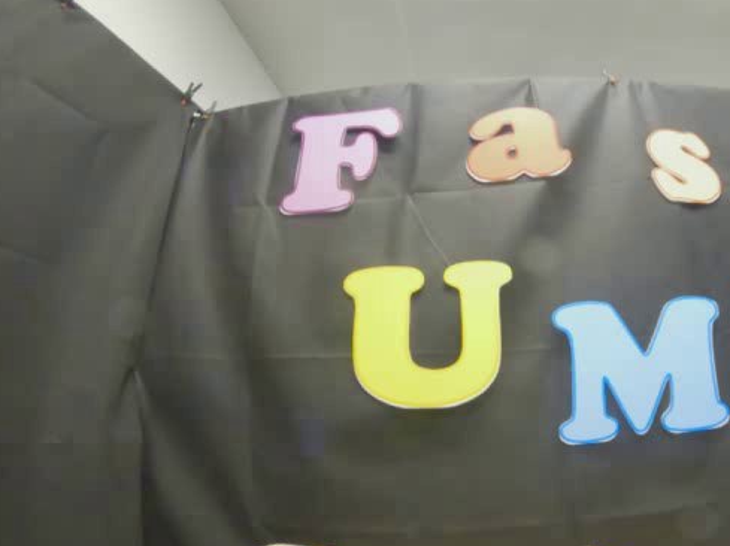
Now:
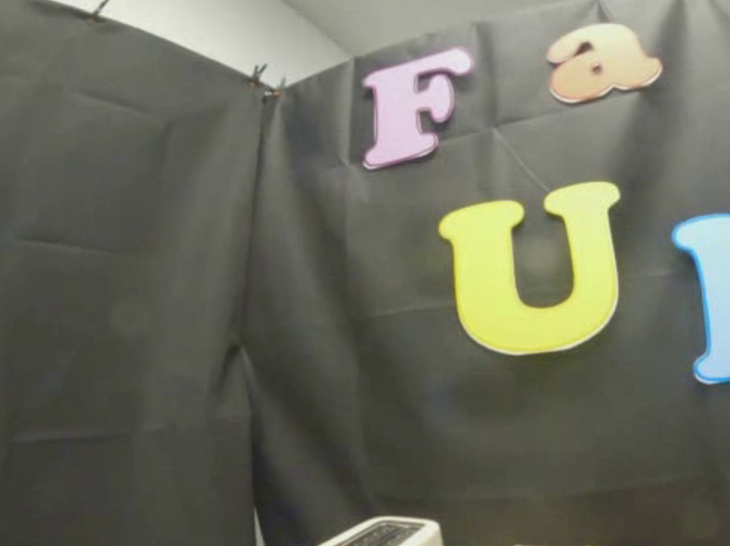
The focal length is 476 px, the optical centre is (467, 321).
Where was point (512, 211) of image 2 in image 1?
[414, 278]
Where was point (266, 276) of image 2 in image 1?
[169, 303]
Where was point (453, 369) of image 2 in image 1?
[342, 413]
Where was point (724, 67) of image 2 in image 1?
[627, 164]
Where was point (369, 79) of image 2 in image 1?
[299, 124]
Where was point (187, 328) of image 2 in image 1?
[91, 346]
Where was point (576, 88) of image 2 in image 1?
[490, 169]
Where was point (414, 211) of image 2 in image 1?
[321, 262]
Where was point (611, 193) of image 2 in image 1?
[504, 272]
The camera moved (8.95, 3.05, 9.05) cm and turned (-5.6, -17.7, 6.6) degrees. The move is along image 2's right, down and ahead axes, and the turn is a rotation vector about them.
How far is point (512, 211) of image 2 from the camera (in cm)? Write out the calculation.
In image 1: (414, 278)
Lens distortion: too large to triangulate
Depth ≈ 90.0 cm
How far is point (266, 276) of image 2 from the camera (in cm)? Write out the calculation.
In image 1: (169, 303)
Lens distortion: too large to triangulate
Depth ≈ 107.7 cm
